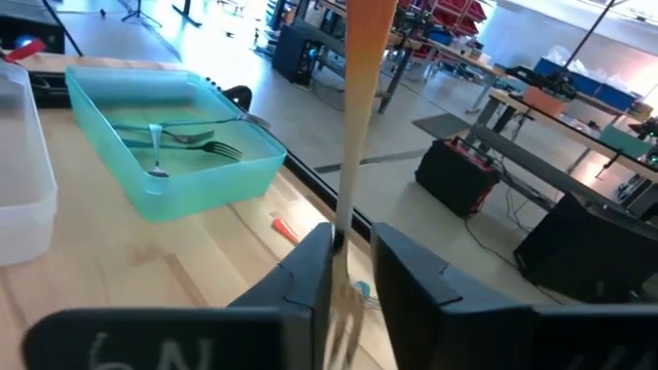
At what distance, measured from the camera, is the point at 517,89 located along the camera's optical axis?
9.075ft

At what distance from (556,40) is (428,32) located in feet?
7.732

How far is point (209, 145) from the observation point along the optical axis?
49.0 centimetres

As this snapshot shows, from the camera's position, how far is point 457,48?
208.75 inches

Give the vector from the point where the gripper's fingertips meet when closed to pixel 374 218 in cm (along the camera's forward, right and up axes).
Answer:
(197.5, 28.4, -20.9)

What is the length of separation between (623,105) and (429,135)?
101.05 inches

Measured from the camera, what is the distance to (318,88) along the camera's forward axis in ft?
12.191

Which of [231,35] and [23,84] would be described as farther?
[231,35]

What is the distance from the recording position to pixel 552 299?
2013mm

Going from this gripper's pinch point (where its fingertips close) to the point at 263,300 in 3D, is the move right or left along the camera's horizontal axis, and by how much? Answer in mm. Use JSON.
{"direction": "left", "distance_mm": 22}

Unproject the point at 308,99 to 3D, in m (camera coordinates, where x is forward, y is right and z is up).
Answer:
(3.431, -0.187, 0.843)

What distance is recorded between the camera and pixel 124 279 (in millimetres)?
295

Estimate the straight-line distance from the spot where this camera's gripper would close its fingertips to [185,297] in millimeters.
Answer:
253

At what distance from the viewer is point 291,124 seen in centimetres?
278.3

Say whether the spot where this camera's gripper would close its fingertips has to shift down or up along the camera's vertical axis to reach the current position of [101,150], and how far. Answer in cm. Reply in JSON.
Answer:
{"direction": "up", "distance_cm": 5.6}

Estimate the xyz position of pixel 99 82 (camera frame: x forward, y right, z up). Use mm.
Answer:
(464, -319, 138)

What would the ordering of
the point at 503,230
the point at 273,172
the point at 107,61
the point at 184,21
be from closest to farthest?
1. the point at 273,172
2. the point at 107,61
3. the point at 503,230
4. the point at 184,21

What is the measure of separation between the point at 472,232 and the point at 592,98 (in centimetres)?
321.1

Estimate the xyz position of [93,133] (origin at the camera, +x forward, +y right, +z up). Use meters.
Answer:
(0.406, -0.286, 0.059)

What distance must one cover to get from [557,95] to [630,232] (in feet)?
3.620

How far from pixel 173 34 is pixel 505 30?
481.2 centimetres

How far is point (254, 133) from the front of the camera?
18.88 inches

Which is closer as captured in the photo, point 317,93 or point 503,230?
point 503,230

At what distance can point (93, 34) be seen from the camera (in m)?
2.806

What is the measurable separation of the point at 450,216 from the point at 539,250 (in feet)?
1.912

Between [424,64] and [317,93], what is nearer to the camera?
[317,93]

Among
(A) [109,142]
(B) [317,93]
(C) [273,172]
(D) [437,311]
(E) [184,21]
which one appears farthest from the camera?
(E) [184,21]
